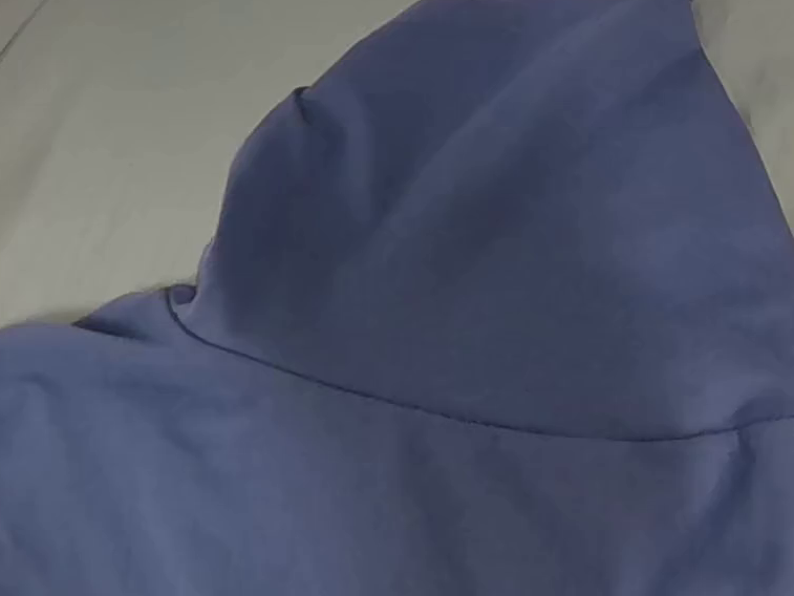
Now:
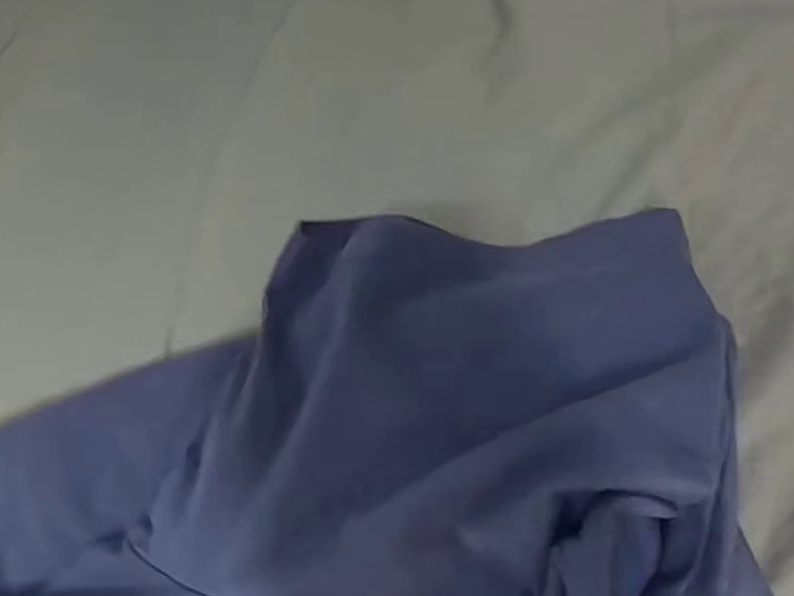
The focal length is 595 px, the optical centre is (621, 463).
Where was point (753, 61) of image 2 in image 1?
out of view
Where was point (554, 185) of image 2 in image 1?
out of view
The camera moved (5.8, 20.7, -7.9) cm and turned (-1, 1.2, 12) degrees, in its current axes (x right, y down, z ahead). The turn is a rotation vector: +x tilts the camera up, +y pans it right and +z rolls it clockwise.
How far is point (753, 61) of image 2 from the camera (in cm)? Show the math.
Same point in image 1: out of view, so can't triangulate
Depth: about 23.1 cm
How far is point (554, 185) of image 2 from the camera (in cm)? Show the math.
Same point in image 1: out of view, so can't triangulate
Depth: about 22.4 cm
